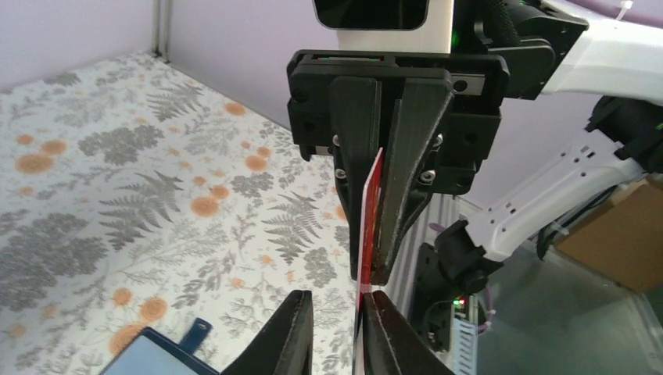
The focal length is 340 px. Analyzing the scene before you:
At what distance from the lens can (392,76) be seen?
141 millimetres

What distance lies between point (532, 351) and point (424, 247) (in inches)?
9.66

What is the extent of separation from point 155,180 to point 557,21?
0.539 metres

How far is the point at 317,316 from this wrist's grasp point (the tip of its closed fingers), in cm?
40.7

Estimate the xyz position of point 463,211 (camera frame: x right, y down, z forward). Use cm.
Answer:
(30.2, 5.8, 78.3)

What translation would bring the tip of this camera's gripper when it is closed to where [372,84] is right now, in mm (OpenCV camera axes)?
(15, -76, 45)

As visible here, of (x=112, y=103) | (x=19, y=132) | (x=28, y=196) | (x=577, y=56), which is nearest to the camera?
(x=577, y=56)

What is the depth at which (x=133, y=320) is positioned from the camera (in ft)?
1.264

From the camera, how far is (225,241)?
1.649ft

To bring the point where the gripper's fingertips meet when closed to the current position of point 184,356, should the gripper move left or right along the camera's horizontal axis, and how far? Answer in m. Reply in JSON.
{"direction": "left", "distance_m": 0.167}

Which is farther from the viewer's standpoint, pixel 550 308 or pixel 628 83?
pixel 550 308

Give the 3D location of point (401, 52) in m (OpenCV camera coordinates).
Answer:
(0.032, -0.062, 0.158)

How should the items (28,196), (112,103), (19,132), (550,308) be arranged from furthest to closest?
1. (550,308)
2. (112,103)
3. (19,132)
4. (28,196)

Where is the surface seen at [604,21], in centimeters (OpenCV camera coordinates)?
(19.9, -12.1, 24.5)

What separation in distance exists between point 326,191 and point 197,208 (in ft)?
0.800

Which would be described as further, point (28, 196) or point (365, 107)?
point (28, 196)

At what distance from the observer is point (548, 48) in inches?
8.07

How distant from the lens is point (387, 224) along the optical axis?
0.114 metres

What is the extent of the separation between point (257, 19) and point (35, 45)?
0.392m

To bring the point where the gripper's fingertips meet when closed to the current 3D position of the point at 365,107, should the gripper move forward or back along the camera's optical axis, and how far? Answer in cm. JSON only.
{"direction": "forward", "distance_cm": 4.0}

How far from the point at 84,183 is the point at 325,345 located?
0.411 m

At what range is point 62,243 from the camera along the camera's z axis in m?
0.416

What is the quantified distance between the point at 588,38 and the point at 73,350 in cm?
53.2

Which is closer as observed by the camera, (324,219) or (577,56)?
(577,56)

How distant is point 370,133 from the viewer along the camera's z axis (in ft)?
0.425

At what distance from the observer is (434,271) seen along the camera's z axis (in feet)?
1.776

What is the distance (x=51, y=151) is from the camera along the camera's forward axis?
1.643 feet
